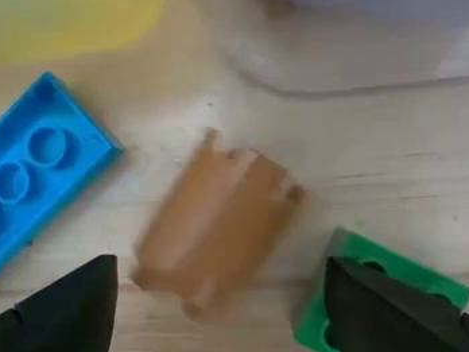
1. Suppose the arm on whichever side of the frame is closer handles the green block @ (409,270). Is that the left-side arm?
a) no
b) yes
a) no
2. If the orange block @ (223,217) were pushed sideways until it fit snugly against the green block @ (409,270), which way would it travel in the photo, left or right?
a) right
b) left
a) right
